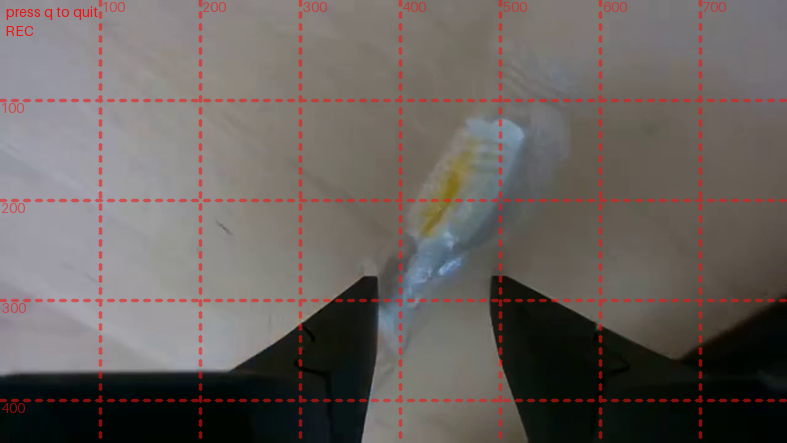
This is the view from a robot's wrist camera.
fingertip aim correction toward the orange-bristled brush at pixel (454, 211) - Right: 0.2 inches / up: 0.9 inches
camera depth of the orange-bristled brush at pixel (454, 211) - 4.1 inches
